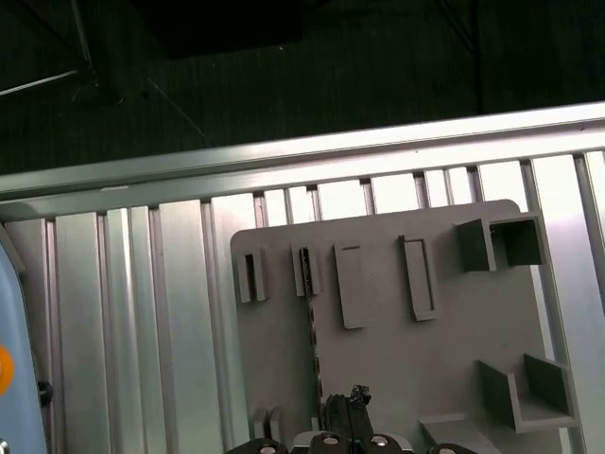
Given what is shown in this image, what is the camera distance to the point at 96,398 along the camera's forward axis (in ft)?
0.87

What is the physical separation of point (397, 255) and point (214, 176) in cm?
14.4

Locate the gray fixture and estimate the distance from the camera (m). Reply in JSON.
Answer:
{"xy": [387, 370], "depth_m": 0.257}

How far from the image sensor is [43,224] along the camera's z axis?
27.2 centimetres

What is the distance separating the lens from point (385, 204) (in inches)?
10.70

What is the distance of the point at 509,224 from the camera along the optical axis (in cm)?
25.3

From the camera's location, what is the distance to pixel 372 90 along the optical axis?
1.08 meters

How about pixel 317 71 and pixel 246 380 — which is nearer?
pixel 246 380

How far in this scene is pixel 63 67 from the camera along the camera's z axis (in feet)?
3.69

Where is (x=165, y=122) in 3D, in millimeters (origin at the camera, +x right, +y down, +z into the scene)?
(-399, -317, 1087)

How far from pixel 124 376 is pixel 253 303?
10.8 centimetres

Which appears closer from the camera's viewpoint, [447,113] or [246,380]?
[246,380]

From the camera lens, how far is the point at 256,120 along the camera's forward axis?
42.40 inches

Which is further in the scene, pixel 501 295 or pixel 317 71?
pixel 317 71

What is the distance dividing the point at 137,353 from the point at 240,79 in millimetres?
981

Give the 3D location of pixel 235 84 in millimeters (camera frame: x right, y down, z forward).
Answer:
(-195, -428, 1089)

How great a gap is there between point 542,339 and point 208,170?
0.868 feet

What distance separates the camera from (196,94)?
109.1 centimetres
